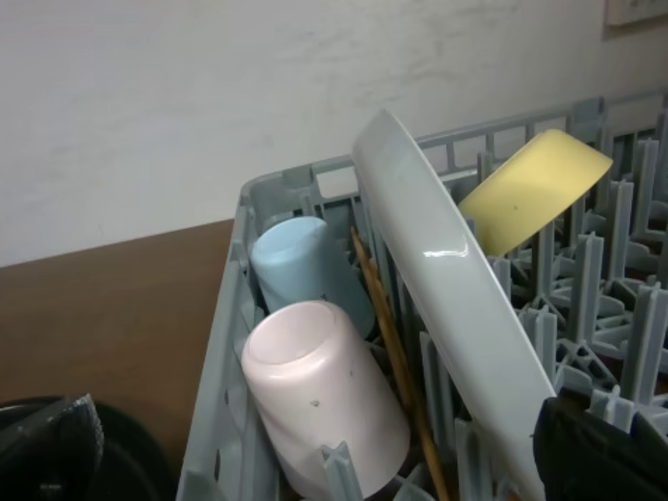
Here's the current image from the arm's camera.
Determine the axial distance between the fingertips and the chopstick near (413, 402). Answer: 13.6 cm from the fingertips.
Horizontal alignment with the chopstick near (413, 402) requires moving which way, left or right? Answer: Pretty sure it's right.
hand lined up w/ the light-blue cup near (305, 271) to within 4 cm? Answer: no
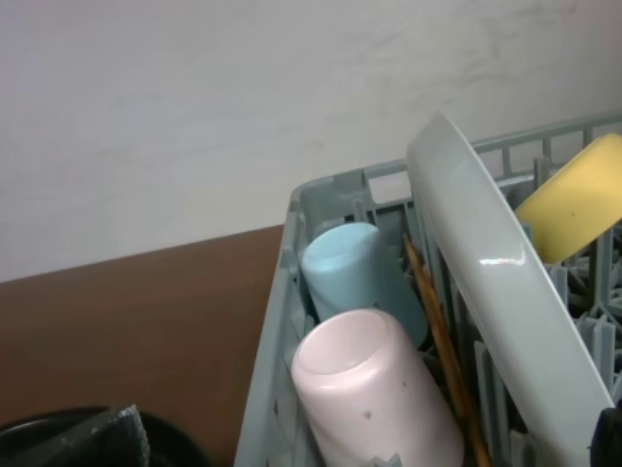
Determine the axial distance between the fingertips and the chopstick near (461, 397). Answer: 14.7 cm from the fingertips.
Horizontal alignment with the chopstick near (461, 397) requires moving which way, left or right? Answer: Pretty sure it's right.
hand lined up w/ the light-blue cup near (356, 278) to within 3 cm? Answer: no
